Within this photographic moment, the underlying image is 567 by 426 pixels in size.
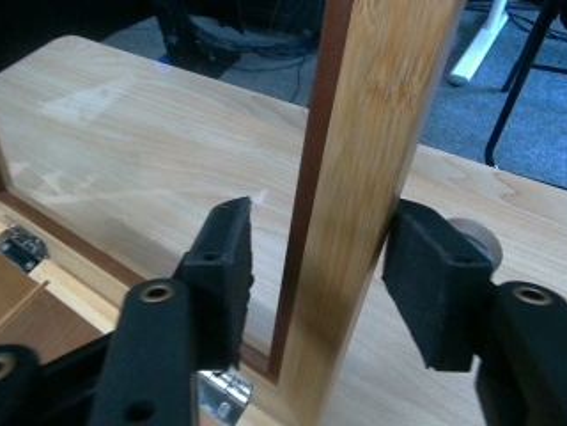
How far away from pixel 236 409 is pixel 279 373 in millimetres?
30

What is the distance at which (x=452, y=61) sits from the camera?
1.353 metres

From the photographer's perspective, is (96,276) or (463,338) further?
(96,276)

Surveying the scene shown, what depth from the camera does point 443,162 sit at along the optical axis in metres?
0.318

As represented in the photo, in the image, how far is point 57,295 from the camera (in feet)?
0.622

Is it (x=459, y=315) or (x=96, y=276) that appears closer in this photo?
(x=459, y=315)

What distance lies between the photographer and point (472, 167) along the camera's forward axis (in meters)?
0.313

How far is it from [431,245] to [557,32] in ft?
5.788

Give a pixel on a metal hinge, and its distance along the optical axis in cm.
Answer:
(20,244), 21.3 cm

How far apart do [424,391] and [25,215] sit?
24.1 centimetres

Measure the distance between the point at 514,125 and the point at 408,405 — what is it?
46.43 inches

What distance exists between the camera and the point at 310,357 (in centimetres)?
12.1

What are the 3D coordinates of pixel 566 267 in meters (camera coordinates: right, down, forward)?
(0.187, 0.036, 0.254)

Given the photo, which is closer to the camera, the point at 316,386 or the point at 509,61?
the point at 316,386

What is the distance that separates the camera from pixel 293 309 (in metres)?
0.106

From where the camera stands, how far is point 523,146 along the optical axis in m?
1.096

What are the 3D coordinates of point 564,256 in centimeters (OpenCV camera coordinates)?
(19.0, 2.9, 25.9)

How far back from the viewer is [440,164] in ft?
1.040
